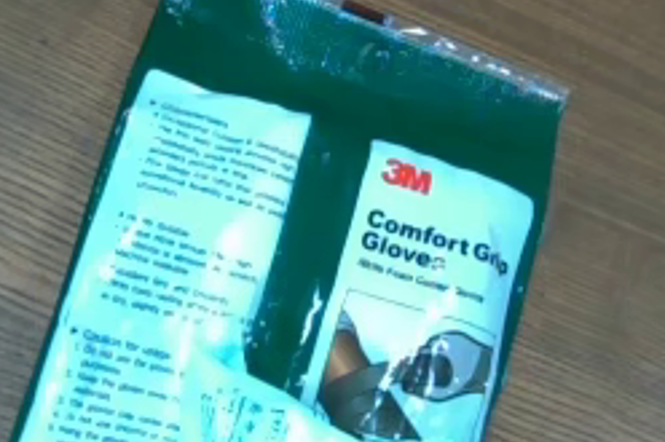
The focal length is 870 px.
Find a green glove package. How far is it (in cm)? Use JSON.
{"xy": [269, 376], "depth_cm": 24.4}
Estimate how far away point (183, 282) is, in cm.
24.3
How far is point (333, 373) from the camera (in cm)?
25.0
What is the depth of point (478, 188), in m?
0.278
